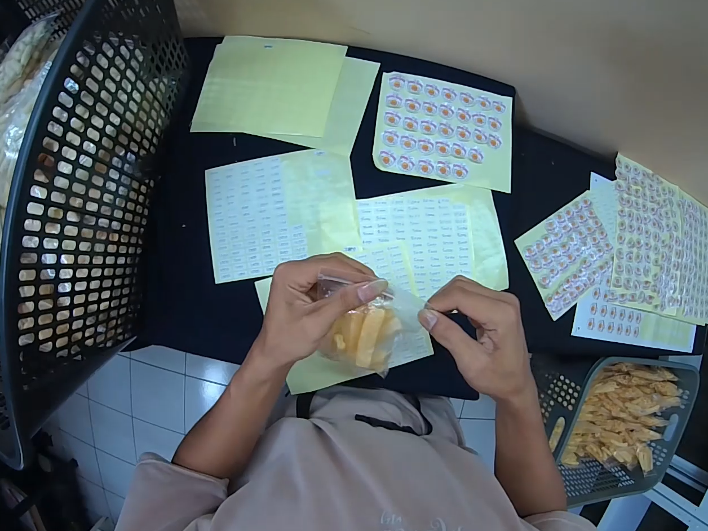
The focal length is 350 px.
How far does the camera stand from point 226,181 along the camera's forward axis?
0.462 meters

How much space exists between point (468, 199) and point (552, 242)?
0.690 ft

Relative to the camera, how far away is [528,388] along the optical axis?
0.258 metres

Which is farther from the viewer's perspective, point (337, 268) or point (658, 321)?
point (658, 321)

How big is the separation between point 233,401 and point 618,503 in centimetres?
142.7

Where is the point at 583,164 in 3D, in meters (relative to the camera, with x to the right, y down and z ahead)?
(0.449, -0.205, 0.556)

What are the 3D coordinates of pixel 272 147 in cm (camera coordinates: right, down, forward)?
(-11.7, -16.7, 46.4)

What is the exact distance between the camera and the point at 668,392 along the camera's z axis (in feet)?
2.214

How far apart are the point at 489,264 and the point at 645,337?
489 millimetres

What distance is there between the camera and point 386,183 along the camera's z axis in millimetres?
467

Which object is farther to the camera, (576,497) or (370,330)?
(576,497)

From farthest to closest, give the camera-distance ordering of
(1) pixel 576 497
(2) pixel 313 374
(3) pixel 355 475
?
(1) pixel 576 497 > (2) pixel 313 374 > (3) pixel 355 475

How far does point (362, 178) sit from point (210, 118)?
25.4cm

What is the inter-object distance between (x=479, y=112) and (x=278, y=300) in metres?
0.413

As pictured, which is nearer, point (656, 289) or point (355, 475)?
point (355, 475)

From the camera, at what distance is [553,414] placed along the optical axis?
2.203 feet

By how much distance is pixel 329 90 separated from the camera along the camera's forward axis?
1.529 feet

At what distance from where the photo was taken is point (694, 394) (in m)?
0.600

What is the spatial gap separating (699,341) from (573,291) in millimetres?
522

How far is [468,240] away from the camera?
18.46 inches

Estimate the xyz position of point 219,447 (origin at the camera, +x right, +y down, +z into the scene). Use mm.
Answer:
(-143, 188, 307)

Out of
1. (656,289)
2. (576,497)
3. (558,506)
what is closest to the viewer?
(558,506)

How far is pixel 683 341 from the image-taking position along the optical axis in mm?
559
